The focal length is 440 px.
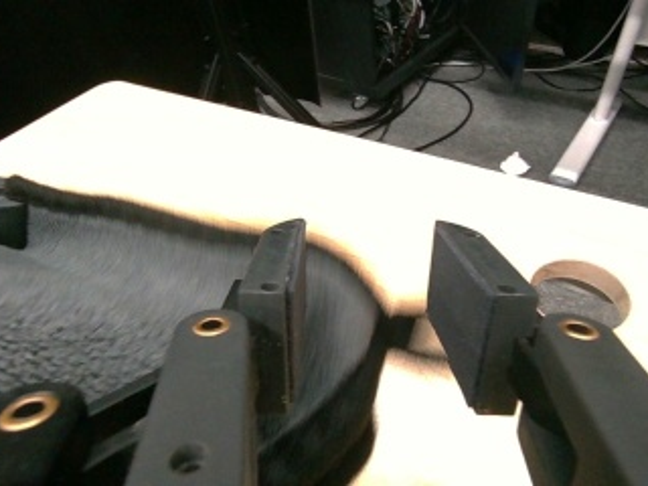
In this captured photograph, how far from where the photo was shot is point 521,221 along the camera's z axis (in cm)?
27.7

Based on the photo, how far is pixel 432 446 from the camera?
0.194 metres

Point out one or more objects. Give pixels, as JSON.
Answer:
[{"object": "cloth", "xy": [57, 294]}]

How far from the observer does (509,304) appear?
0.236 feet

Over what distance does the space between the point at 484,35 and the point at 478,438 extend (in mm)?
1593

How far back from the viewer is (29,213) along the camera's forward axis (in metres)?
0.182

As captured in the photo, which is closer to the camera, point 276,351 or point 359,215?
point 276,351

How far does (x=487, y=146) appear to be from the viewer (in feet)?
4.416

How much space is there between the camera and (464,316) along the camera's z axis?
0.083 meters

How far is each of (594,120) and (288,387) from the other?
59.79 inches

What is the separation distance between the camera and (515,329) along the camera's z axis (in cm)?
7.3

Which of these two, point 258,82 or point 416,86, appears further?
point 416,86

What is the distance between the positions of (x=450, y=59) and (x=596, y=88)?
55.2cm

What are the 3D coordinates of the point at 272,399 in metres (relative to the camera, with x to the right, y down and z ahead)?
(-0.009, 0.027, 0.075)

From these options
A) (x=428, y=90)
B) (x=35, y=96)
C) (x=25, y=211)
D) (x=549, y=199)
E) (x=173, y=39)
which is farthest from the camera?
(x=428, y=90)

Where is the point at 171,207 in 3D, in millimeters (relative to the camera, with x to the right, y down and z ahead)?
(-119, -28, 346)

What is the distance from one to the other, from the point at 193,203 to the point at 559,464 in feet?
1.041

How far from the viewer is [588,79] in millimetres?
1514
